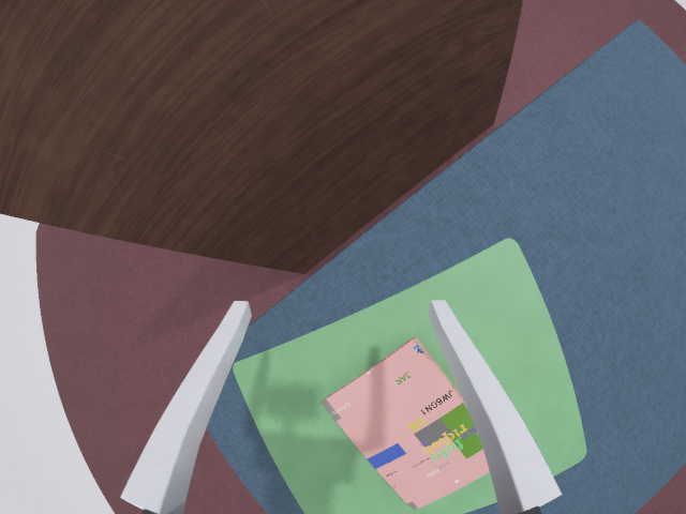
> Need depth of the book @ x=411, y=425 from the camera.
0.252 m.
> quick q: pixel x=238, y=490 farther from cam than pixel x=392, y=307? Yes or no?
Yes.
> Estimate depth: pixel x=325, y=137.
0.592 m.
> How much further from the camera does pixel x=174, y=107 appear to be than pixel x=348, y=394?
0.046 m.
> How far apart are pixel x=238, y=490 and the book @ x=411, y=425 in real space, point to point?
1.748 m.
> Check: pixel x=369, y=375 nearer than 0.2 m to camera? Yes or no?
No.
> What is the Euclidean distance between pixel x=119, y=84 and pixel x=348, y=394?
0.463 m.
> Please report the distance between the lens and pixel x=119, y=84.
0.234 m.
